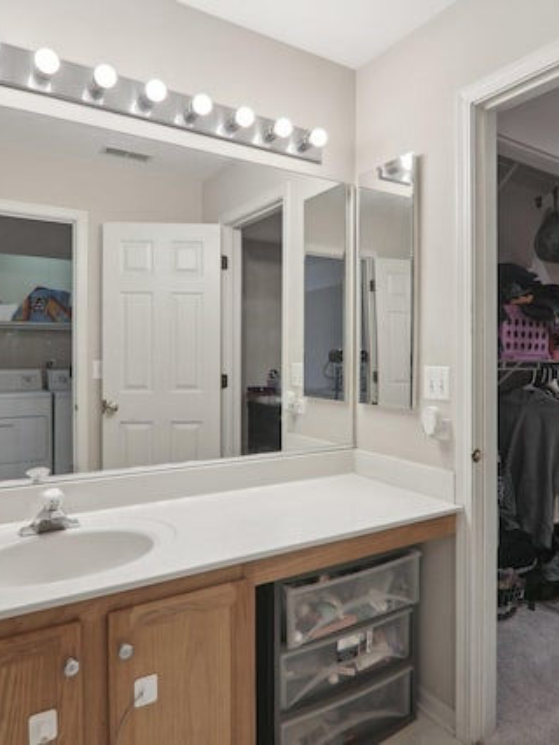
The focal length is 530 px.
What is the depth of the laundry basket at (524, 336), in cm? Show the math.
Edge pixels: (515, 305), (515, 362)
Actual size ≈ 30.5 cm
Size in the image = 362 - 305 = 57 px
Distance = focal length × actual size / size in the image = 530 × 30.5 / 57 = 283.6 cm
